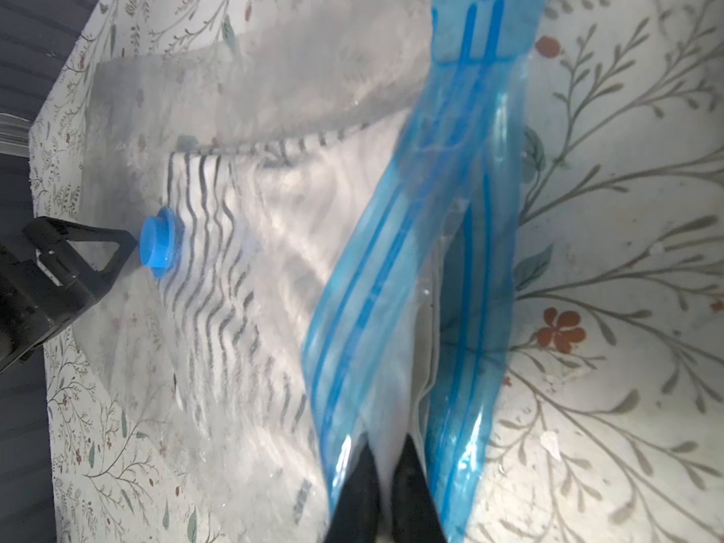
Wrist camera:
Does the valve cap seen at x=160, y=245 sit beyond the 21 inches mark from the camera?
no
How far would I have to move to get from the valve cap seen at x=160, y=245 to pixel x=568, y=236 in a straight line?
10.9 inches
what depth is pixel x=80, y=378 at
17.5 inches
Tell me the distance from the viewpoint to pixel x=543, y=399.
4.8 inches
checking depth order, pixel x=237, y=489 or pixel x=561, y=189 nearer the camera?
pixel x=561, y=189
